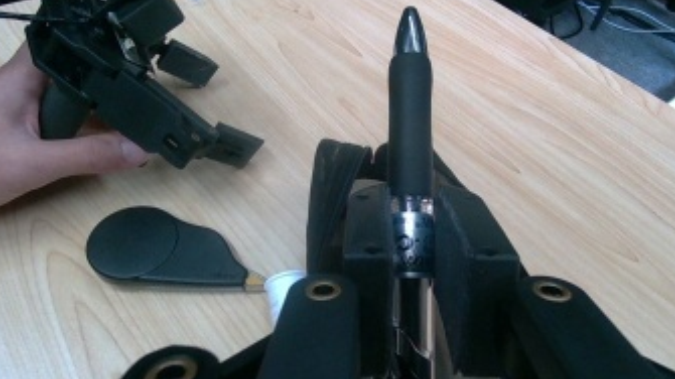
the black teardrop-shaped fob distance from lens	0.241 m
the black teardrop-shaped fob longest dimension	0.076 m
